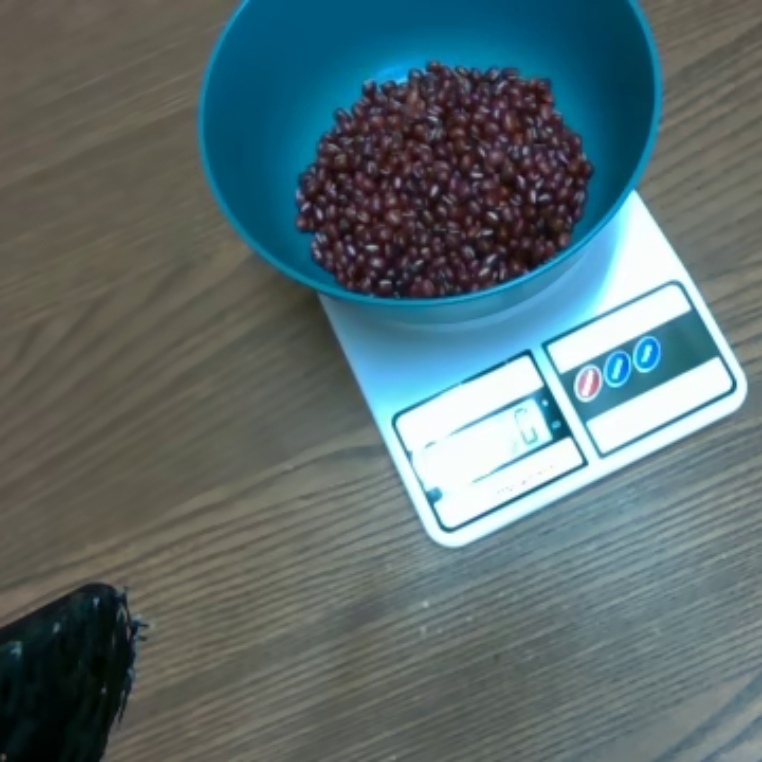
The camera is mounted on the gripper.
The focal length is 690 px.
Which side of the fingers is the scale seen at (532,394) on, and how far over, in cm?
3 cm right
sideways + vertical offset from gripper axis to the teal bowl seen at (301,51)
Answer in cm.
7 cm left / 7 cm up
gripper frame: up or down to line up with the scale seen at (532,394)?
down
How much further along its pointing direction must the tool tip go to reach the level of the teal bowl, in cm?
approx. 25 cm
